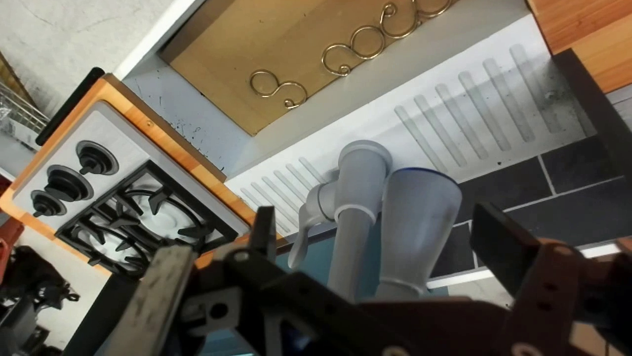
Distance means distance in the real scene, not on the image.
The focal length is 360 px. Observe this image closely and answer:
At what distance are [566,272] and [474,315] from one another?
3.3 cm

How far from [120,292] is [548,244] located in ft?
2.181

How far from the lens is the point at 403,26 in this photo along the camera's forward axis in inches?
14.25

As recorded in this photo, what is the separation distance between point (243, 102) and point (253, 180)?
10.8 cm

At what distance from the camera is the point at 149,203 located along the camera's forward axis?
0.433 m

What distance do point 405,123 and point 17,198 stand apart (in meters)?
0.547

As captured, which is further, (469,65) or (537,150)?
(537,150)

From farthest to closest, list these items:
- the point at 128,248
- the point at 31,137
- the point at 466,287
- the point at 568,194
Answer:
the point at 31,137, the point at 128,248, the point at 466,287, the point at 568,194

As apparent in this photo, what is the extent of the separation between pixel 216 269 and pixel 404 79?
0.241m

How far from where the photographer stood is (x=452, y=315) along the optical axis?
3.53 inches

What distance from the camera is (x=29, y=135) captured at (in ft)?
3.806

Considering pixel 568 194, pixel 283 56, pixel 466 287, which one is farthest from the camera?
pixel 283 56

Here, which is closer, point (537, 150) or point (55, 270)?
point (537, 150)

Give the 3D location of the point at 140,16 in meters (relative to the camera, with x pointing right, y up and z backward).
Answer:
(-0.449, 0.418, -0.933)

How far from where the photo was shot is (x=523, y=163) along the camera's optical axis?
1.003ft

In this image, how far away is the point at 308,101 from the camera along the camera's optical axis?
0.434 metres

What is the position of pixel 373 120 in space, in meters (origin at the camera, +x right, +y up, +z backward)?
(0.052, 0.052, -0.324)

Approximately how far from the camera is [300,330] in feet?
0.271

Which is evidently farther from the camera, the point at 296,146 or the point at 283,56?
the point at 283,56

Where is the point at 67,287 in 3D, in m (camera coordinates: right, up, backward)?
(-1.535, -0.675, -2.244)

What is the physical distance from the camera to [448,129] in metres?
0.311

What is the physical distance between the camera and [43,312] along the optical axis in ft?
8.647

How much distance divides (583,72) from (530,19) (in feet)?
0.164
